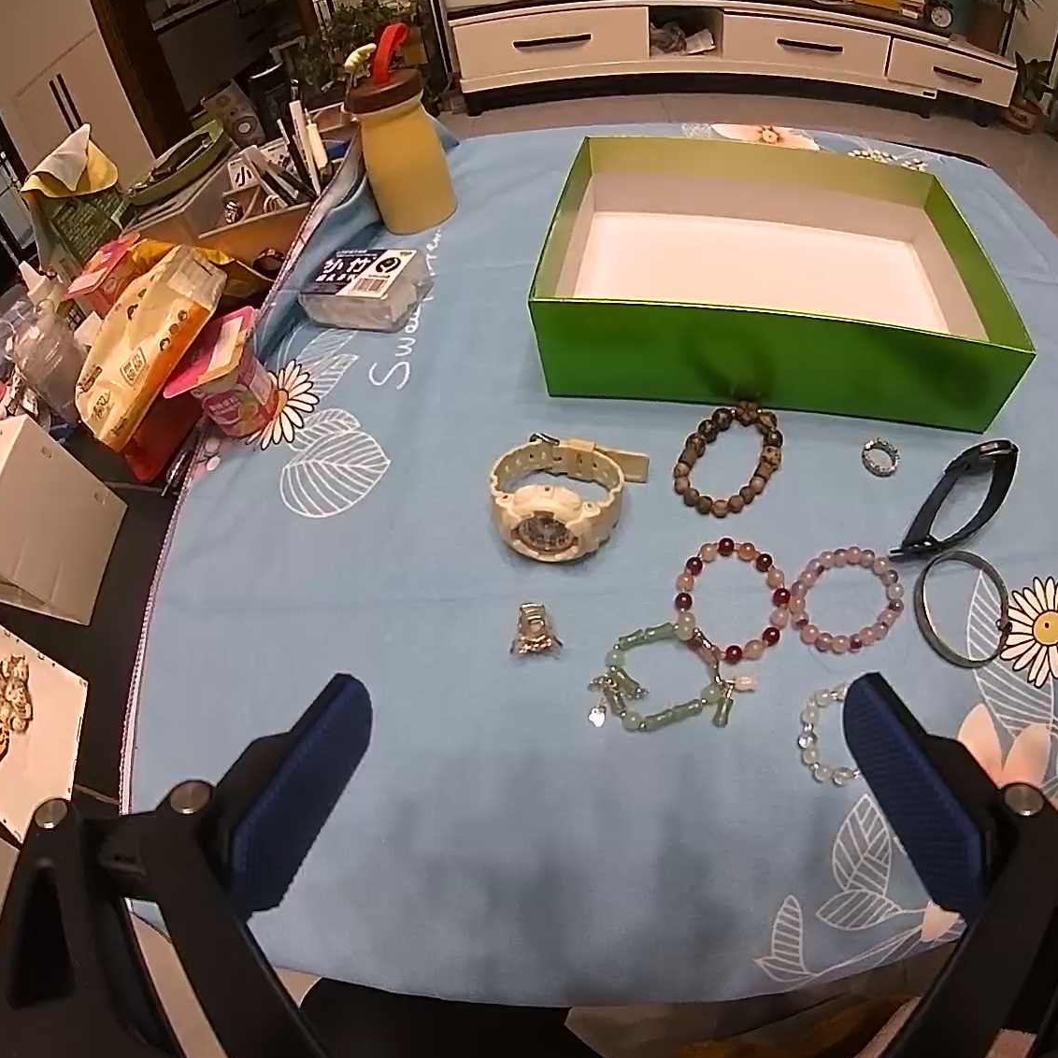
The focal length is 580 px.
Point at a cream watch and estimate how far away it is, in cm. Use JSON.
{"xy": [545, 521], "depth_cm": 25.9}
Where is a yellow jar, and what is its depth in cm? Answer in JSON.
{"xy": [405, 163], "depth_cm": 38.5}
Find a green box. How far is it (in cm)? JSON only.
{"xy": [653, 218], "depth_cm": 41.7}
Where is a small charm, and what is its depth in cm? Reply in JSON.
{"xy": [535, 631], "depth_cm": 25.9}
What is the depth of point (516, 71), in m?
1.411
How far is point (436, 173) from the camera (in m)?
0.410
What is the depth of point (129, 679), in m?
0.254
